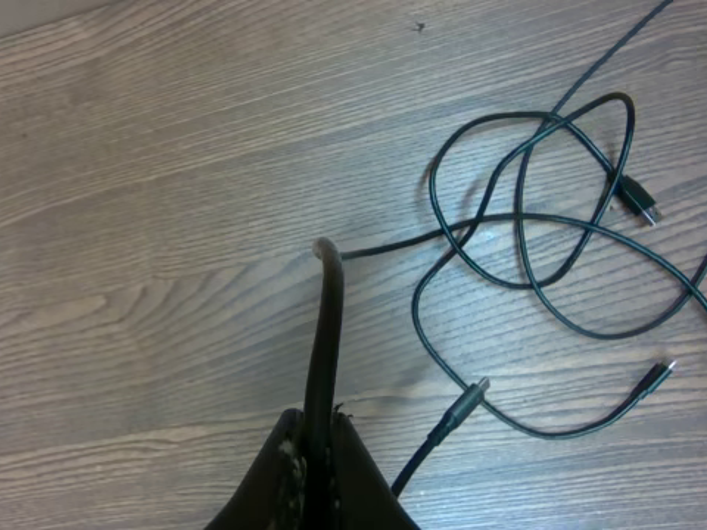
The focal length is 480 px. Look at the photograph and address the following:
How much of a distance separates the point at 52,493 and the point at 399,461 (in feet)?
1.010

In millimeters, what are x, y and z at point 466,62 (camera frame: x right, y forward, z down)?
(90, 390, -162)

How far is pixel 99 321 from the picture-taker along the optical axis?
1.329 feet

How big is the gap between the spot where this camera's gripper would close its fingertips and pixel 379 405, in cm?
30.1

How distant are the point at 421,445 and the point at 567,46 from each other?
1.094 ft

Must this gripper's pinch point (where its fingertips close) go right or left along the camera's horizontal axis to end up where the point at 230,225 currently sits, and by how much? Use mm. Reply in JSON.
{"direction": "left", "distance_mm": 97}

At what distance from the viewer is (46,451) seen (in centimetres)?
40.4

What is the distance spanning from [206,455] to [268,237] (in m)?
0.190

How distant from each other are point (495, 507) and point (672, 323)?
19.2cm

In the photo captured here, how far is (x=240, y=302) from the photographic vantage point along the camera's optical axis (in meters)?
0.396

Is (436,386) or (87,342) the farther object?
(87,342)

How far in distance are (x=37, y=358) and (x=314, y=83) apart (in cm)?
34.5

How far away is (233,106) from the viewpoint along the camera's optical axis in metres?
0.403

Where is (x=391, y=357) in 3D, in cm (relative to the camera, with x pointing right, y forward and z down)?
(2.9, 38.5, 7.3)

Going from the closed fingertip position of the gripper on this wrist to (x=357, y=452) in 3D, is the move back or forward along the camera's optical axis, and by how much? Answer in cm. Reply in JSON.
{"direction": "back", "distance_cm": 2.1}

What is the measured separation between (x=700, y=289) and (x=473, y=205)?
0.176 meters

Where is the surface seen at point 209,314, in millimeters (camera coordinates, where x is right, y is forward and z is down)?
(-122, 398, 42)

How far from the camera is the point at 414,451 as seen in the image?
0.380 m

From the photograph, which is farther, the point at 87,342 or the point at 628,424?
the point at 87,342

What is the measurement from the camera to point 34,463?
1.329 ft

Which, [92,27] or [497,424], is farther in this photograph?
[92,27]

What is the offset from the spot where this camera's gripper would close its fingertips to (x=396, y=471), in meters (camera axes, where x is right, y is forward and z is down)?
(0.041, 0.286, 0.130)

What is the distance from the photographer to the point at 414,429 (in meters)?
0.381

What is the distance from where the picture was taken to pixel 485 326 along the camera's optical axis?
1.247 feet

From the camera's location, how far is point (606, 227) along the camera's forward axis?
376mm
